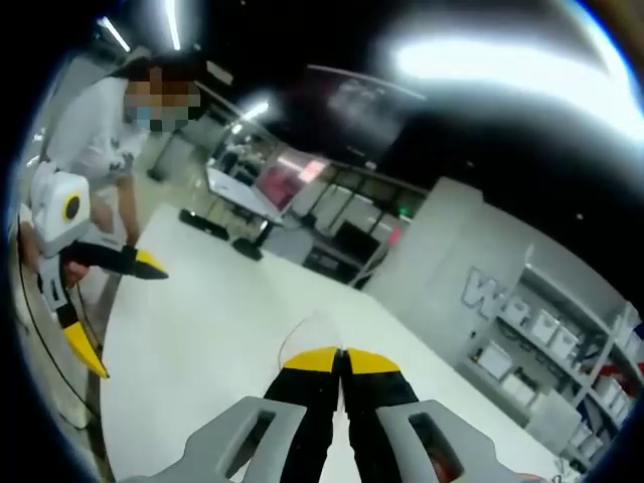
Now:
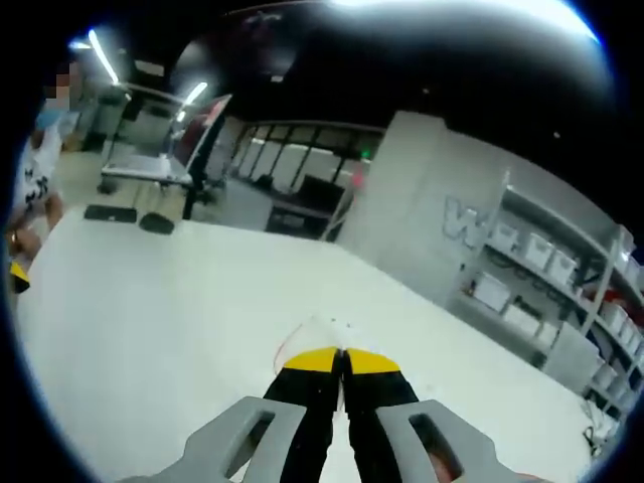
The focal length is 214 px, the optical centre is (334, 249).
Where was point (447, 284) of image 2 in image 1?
[456, 347]
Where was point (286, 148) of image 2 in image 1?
[331, 188]
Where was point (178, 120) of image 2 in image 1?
[233, 131]
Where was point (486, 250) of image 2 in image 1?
[497, 321]
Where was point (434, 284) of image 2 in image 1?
[444, 346]
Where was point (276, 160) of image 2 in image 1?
[319, 198]
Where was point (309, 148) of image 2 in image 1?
[353, 193]
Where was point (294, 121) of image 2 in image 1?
[344, 164]
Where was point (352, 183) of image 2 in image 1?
[390, 239]
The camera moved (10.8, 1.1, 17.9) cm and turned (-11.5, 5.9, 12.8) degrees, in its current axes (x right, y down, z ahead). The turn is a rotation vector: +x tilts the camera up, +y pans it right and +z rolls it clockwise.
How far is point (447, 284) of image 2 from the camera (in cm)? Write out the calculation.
Match in image 1: (456, 347)
Lens distortion: too large to triangulate
Depth ≈ 208.6 cm
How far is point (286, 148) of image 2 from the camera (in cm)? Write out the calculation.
Match in image 1: (331, 188)
Lens distortion: too large to triangulate
Depth ≈ 414.6 cm
